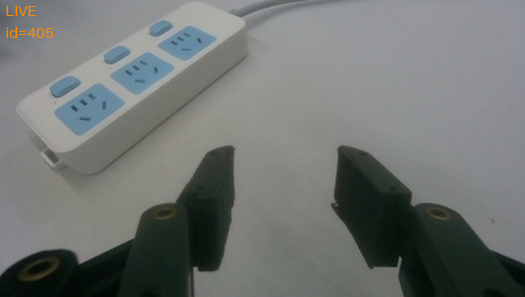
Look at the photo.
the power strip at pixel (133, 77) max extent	0.159 m
